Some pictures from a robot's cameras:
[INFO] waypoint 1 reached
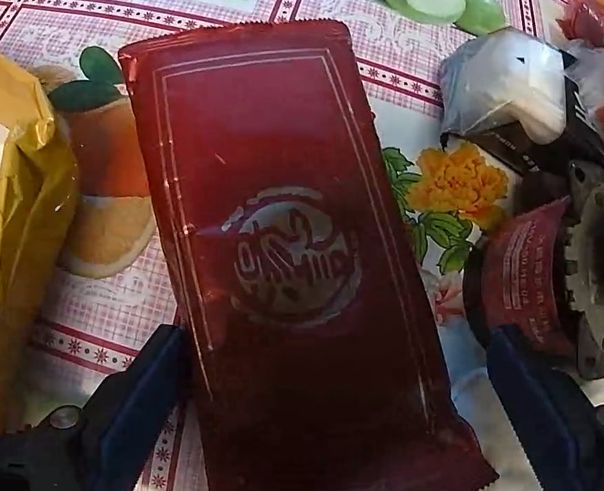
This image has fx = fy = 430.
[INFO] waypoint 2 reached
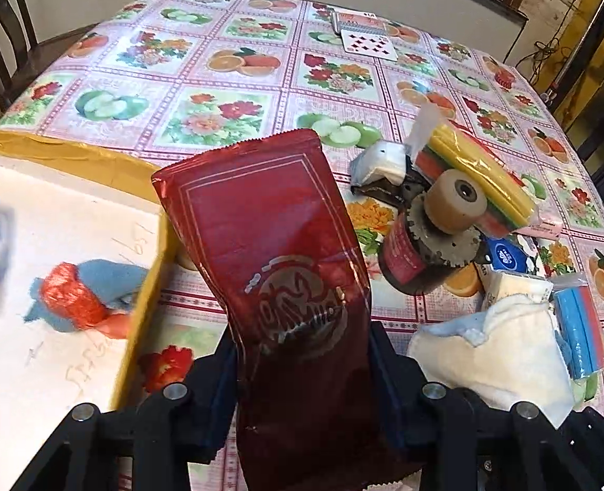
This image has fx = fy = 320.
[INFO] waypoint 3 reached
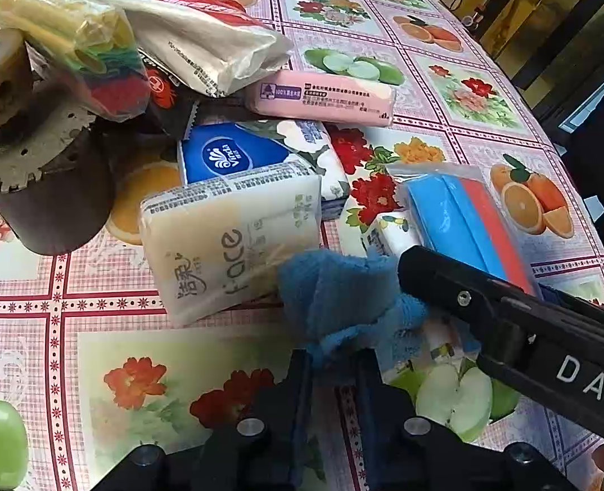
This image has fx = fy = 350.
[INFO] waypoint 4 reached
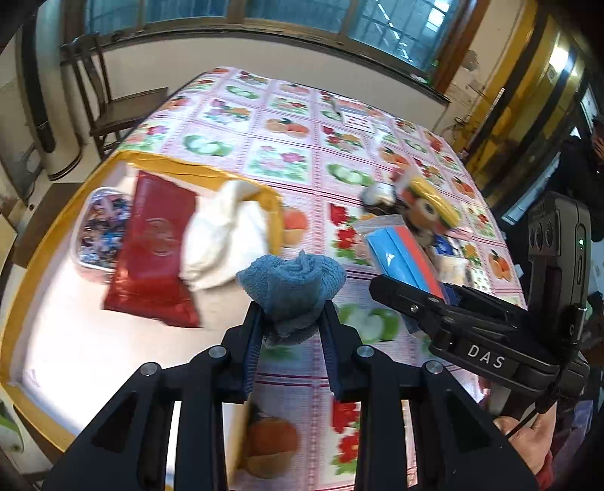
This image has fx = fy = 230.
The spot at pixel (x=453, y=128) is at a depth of 117.6 cm.
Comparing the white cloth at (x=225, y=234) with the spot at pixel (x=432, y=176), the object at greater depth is the spot at pixel (x=432, y=176).
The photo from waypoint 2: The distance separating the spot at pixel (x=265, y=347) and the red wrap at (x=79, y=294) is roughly 12.3 cm.
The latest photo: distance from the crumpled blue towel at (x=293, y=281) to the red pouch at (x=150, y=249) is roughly 14.2 cm
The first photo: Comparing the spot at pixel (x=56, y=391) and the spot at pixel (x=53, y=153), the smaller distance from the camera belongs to the spot at pixel (x=53, y=153).
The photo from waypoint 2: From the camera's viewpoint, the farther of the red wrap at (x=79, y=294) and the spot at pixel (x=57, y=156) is the spot at pixel (x=57, y=156).
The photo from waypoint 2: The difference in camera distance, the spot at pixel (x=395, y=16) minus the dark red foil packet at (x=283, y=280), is 92.4 cm.
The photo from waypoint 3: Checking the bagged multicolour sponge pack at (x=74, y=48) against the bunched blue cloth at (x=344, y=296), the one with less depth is the bagged multicolour sponge pack.
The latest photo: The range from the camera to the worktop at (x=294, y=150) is 38.2 cm.
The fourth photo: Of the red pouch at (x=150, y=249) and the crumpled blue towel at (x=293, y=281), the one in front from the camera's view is the crumpled blue towel.
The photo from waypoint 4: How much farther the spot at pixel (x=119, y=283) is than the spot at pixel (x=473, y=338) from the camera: 7.5 cm.
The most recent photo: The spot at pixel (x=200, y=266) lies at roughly 17.5 cm from the camera.
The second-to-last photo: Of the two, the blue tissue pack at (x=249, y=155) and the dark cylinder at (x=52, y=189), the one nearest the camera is the dark cylinder.
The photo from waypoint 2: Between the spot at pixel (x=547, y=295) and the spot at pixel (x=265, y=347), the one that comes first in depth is the spot at pixel (x=265, y=347).
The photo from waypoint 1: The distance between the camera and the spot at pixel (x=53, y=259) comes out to 10.8 cm.
